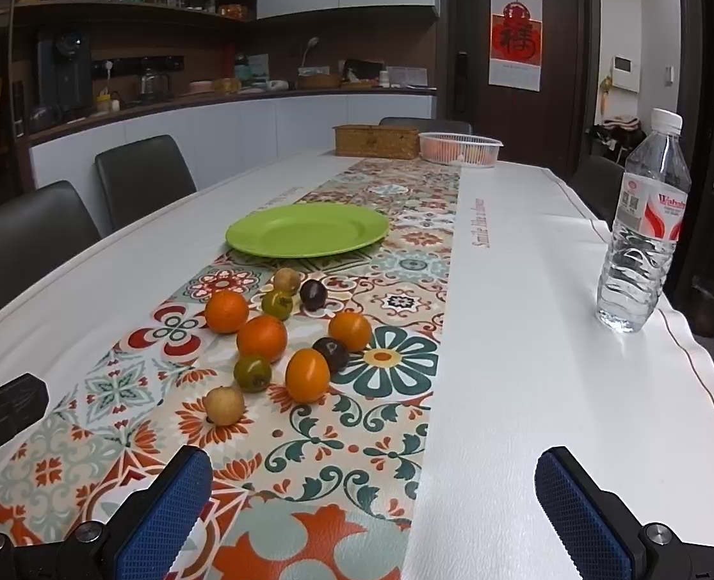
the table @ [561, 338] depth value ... 32.5 cm
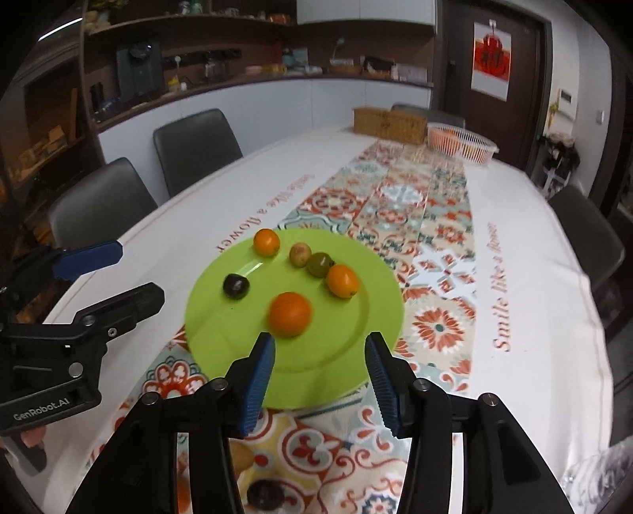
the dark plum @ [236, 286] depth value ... 24.2 cm
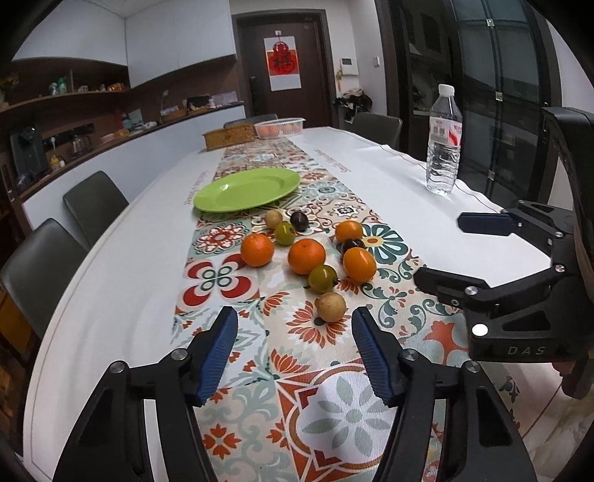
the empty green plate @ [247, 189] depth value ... 46.7 cm
